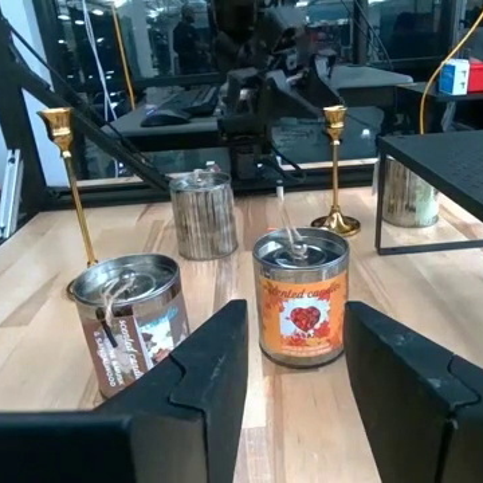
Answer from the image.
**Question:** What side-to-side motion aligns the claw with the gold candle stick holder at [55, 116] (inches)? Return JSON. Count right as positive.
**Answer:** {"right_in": -8.0}

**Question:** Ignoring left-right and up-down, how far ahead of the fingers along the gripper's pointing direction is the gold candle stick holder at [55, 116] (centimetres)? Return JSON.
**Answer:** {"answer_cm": 32.7}

